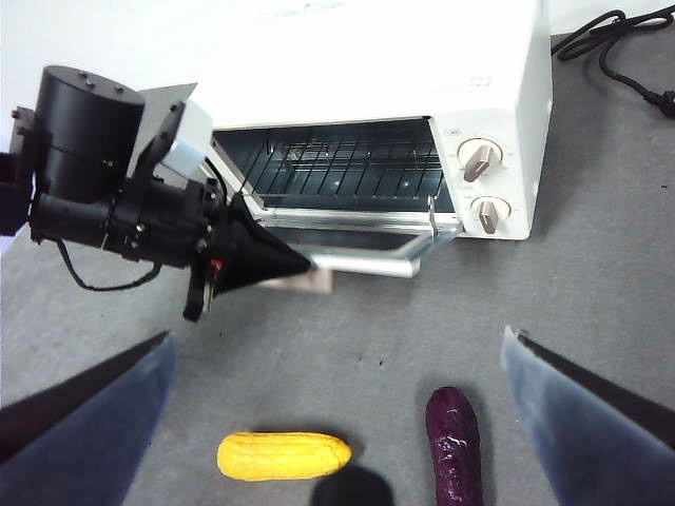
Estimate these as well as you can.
### If the eggplant at column 454, row 434 were knocked straight sideways toward the closer of the photo's left and right edges, which edge would it head for, right or left?
right

### If you had to point to where the eggplant at column 454, row 434 is, would you point left or right of centre?
right

